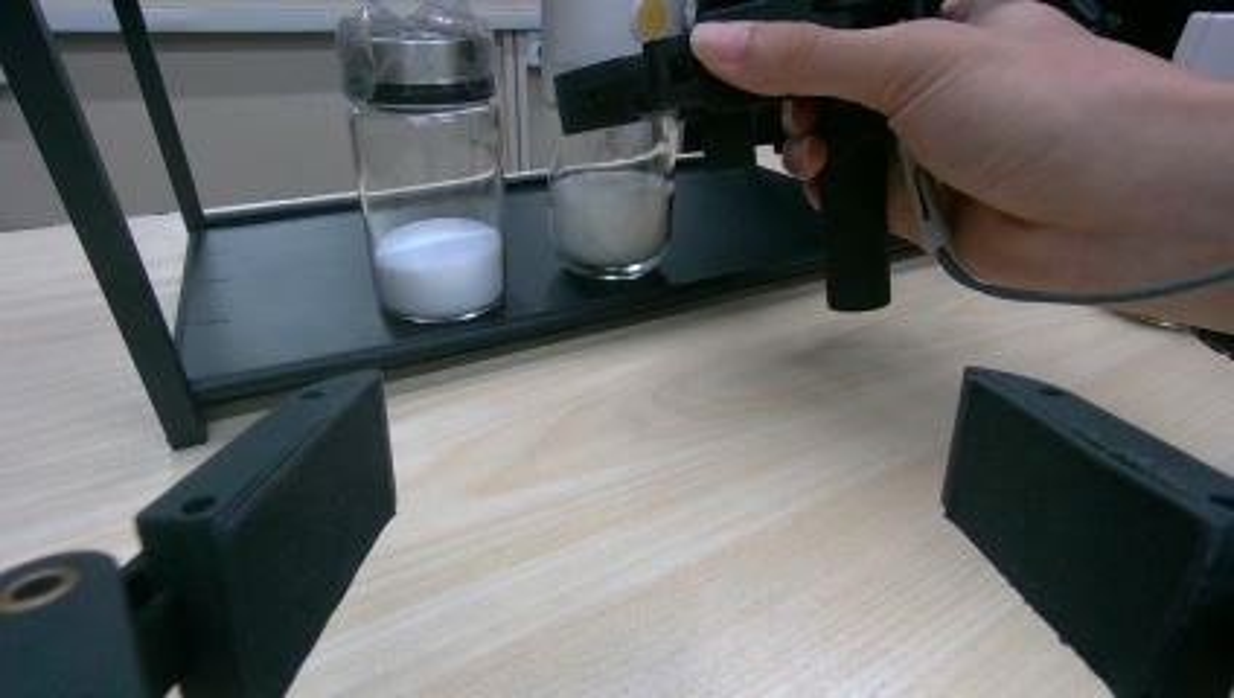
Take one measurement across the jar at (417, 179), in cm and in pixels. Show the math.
Physical size ~ 5.4 cm
Opposite edges: (359, 182), (501, 175)
Size in the image = sqrt((501 - 359)**2 + (182 - 175)**2) = 142 px
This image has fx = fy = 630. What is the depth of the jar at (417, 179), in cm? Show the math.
Depth = focal length * physical size / size in the image = 630 * 5.4 / 142 = 24.0 cm
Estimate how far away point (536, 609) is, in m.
0.154
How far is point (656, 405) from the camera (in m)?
0.232
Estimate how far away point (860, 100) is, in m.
0.179
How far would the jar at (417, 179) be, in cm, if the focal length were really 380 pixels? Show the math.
Depth = focal length * physical size / size in the image = 380 * 5.4 / 142 = 14.5 cm
